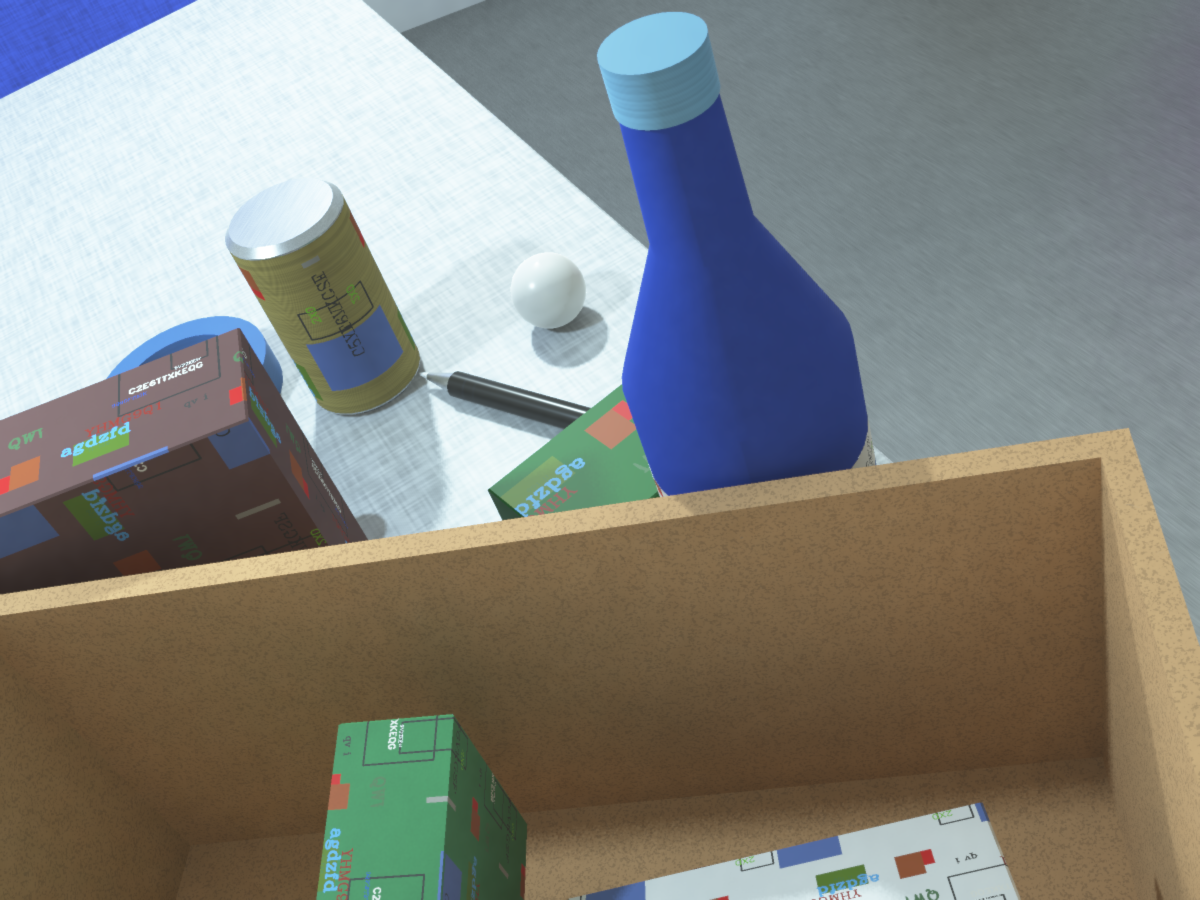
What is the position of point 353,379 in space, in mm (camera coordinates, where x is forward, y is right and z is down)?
(738, -136, -39)

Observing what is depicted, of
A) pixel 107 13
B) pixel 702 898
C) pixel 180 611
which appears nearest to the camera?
pixel 702 898

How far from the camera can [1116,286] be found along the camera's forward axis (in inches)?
66.95

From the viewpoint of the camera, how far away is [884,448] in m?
1.617

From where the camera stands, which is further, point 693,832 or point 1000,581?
point 693,832

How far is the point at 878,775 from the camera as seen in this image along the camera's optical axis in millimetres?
518

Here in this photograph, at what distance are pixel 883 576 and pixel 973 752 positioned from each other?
0.376 feet

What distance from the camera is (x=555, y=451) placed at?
0.587 metres

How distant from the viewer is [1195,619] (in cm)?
135.0

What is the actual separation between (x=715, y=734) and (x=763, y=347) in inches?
6.81

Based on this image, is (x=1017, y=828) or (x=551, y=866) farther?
(x=551, y=866)

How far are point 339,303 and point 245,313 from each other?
0.597 ft

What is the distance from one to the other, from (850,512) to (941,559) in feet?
0.124

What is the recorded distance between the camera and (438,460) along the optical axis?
28.23 inches

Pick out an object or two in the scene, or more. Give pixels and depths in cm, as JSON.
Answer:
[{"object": "ball", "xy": [548, 290], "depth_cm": 73.7}]

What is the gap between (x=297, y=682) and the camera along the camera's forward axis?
1.602 feet

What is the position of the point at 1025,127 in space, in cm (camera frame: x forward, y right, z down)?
(197.4, 62.8, -47.6)

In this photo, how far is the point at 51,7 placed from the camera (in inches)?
46.56
